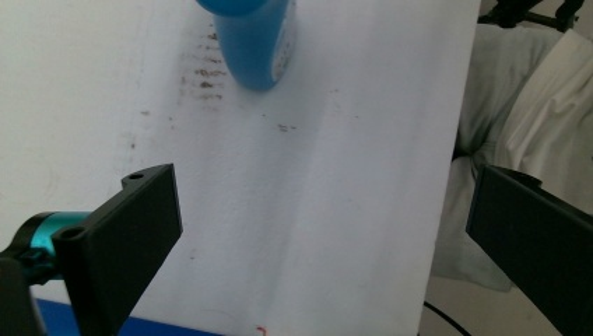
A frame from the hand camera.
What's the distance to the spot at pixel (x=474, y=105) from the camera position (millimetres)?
Somewhere near 422mm.
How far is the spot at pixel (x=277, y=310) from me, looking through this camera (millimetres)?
That's 279mm.
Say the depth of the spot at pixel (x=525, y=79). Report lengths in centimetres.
Roughly 39.7cm from the viewpoint.
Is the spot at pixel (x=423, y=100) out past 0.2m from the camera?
Yep
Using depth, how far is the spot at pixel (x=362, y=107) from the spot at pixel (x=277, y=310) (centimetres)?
Estimated: 20.4cm.
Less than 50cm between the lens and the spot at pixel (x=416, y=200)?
Yep
